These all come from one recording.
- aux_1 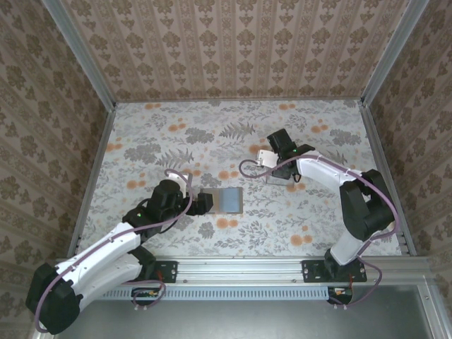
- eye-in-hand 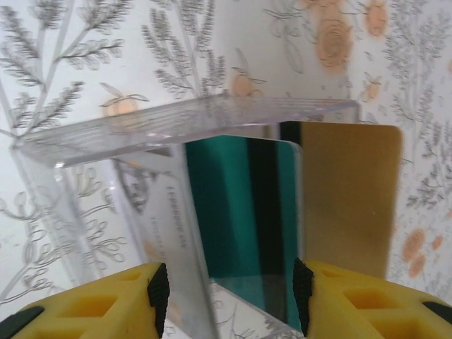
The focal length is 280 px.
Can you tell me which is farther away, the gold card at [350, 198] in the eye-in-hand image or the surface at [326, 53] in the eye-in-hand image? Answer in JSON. {"value": "surface at [326, 53] in the eye-in-hand image"}
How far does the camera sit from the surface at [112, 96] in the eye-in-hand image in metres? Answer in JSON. {"value_m": 0.12}
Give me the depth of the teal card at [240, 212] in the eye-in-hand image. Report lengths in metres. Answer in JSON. {"value_m": 0.10}
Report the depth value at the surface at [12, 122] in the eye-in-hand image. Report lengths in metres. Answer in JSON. {"value_m": 0.10}
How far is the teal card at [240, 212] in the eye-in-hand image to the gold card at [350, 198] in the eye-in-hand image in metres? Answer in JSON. {"value_m": 0.04}
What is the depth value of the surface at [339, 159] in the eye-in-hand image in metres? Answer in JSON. {"value_m": 0.10}
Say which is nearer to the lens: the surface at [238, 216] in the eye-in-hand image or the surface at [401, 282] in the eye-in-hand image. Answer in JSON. {"value": "surface at [238, 216] in the eye-in-hand image"}
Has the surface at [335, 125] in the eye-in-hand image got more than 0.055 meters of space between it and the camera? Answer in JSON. {"value": true}
